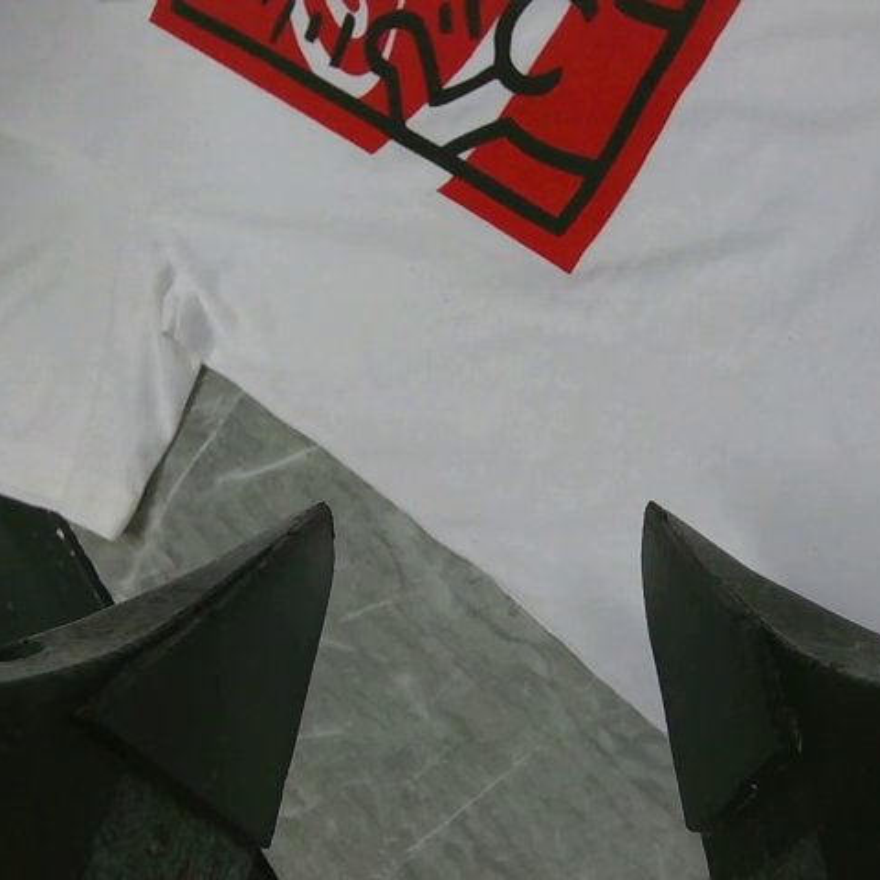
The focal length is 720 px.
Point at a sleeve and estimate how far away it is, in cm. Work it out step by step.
Position in the image: (57, 393)
Opposite edges: (54, 509), (64, 153)
Size in pixels = √((64 - 54)² + (509 - 153)²) = 356 px
Real size ≈ 19.0 cm
Depth = focal length × real size / size in pixels = 720 × 19.0 / 356 = 38.4 cm
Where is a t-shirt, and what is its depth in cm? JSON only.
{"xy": [728, 261], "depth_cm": 24.7}
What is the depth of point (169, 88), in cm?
34.3
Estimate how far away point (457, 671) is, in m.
0.302
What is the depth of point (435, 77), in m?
0.287
